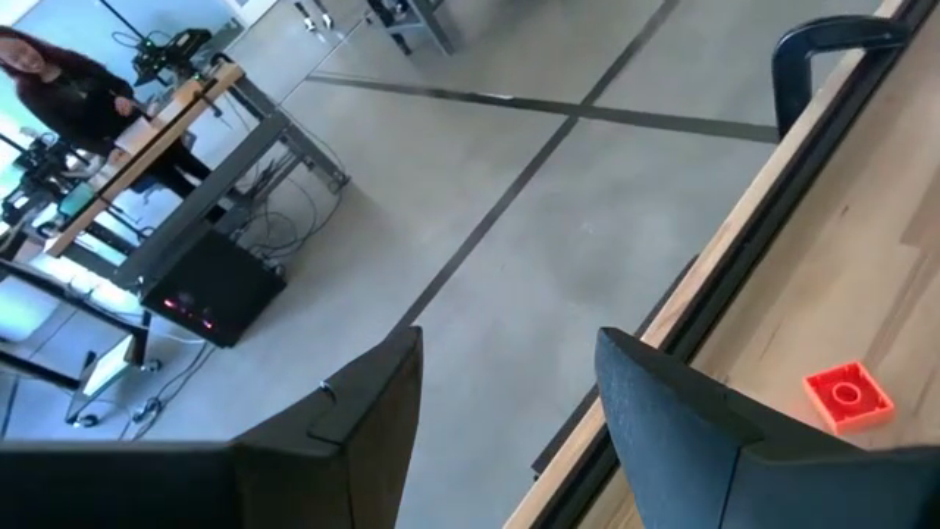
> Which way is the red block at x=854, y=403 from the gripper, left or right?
right
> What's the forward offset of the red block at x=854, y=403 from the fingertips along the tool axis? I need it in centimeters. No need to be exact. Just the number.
13
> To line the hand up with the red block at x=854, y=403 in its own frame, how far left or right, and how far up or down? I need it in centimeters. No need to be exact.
right 21; down 11
